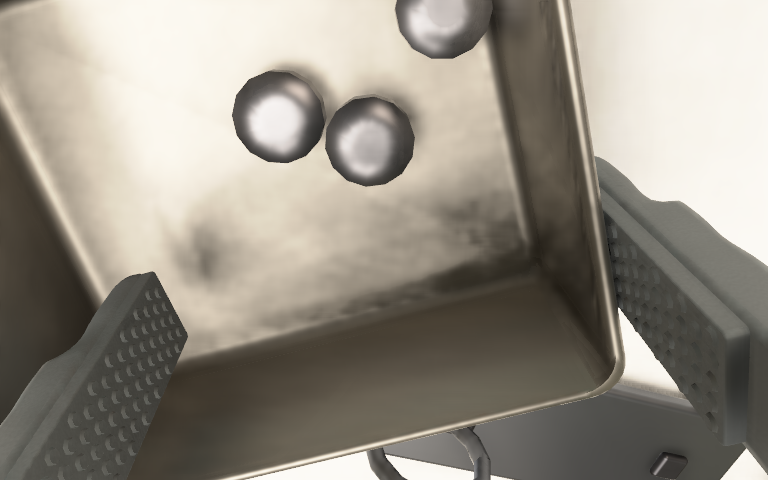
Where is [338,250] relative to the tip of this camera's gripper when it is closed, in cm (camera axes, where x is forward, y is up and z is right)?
(2.2, 0.1, -0.8)

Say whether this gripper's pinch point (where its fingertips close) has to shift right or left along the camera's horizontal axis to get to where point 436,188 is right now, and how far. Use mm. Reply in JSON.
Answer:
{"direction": "right", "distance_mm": 21}

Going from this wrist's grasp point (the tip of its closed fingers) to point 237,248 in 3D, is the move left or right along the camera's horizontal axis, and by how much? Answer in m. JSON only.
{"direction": "left", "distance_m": 0.038}

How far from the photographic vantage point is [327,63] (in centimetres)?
15.0

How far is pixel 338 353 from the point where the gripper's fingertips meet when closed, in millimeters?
34

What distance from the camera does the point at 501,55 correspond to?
5.75 inches

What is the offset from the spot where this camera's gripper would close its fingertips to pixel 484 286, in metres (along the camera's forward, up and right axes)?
(0.026, -0.010, 0.036)

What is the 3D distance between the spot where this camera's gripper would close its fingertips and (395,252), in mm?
24

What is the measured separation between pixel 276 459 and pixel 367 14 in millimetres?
111

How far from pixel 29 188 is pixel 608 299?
0.152 metres

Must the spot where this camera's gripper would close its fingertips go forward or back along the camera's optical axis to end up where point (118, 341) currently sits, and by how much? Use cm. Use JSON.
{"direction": "back", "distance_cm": 2.4}

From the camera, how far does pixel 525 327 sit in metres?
0.148

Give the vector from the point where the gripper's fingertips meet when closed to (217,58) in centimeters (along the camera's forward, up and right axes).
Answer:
(0.3, 5.2, -3.8)

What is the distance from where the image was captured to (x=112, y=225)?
0.541 feet

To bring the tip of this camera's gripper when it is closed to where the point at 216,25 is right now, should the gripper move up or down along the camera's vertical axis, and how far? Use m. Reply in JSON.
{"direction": "up", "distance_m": 0.060}

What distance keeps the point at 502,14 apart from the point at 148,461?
13.8cm

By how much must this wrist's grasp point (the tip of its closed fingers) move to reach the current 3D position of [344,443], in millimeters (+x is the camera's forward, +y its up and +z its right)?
(-21, -41, -3)

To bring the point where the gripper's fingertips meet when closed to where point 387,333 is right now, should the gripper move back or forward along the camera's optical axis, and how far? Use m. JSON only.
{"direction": "forward", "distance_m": 0.020}

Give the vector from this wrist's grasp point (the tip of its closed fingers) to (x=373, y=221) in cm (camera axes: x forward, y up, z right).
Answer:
(1.9, 0.9, 0.3)

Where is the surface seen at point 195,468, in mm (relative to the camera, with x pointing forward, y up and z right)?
(132, -53, -44)
